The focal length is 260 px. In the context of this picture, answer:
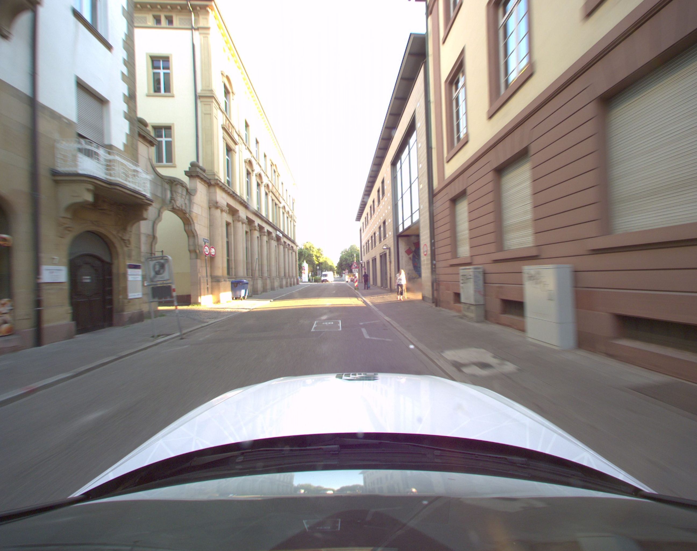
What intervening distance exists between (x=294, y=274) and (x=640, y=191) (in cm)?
4128

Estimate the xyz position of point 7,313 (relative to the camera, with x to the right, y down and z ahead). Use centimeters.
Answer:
(-767, 86, 579)

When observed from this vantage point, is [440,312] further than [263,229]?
No

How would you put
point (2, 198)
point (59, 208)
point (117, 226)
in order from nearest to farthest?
point (2, 198) → point (59, 208) → point (117, 226)

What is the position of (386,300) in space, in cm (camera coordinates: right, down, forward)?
(186, 148, 1492)

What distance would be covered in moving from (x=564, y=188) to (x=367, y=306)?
918cm

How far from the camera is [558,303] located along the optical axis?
4.60m

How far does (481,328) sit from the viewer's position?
253 inches

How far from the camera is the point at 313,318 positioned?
935 centimetres

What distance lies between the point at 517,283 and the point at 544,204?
1799 millimetres

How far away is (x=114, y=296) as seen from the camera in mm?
8630

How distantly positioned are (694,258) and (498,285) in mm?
3746

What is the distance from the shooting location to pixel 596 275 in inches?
167

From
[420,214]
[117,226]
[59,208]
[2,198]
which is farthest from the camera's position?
[420,214]

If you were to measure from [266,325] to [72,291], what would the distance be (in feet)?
17.1

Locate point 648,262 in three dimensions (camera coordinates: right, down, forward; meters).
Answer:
(3.97, -0.16, 3.52)

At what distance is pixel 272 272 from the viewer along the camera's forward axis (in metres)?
28.9

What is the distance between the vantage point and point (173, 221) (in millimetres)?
15303

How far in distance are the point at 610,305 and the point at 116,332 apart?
11.7 m

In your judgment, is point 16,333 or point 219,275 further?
point 219,275

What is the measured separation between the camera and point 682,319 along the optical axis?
314 cm

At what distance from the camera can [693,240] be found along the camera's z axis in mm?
3064

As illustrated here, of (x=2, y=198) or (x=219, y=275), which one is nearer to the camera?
(x=2, y=198)
